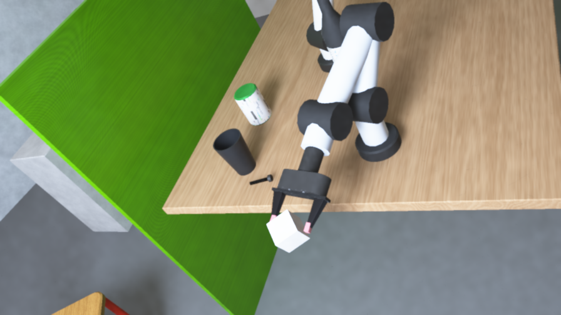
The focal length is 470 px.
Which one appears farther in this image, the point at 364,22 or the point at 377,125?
the point at 377,125

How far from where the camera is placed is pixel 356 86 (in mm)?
1000

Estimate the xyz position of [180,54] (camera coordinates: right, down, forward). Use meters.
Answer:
(-0.356, -0.369, 1.663)

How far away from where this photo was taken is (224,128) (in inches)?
57.98

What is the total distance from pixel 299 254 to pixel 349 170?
3.359ft

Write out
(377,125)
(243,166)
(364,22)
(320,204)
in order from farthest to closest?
(243,166)
(377,125)
(364,22)
(320,204)

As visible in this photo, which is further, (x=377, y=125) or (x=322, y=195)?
(x=377, y=125)

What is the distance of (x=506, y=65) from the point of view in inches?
44.02

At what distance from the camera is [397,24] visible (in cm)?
145.1

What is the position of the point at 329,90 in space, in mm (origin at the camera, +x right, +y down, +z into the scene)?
(101, -138, 958)

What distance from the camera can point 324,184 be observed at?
89.9 cm

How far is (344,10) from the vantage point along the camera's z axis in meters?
0.996

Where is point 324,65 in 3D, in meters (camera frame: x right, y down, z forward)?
(0.133, -0.279, 1.410)

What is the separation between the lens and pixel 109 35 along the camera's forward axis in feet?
4.594

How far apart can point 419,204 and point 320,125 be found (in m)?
0.263

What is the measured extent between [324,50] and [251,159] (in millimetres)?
399

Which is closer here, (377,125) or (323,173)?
(377,125)

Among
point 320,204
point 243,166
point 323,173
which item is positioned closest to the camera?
point 320,204

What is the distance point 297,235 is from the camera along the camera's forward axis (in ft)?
2.896

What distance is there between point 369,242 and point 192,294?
33.66 inches

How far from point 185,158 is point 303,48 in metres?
0.562

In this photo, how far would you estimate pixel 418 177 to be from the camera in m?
1.003

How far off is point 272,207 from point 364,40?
39.3 cm
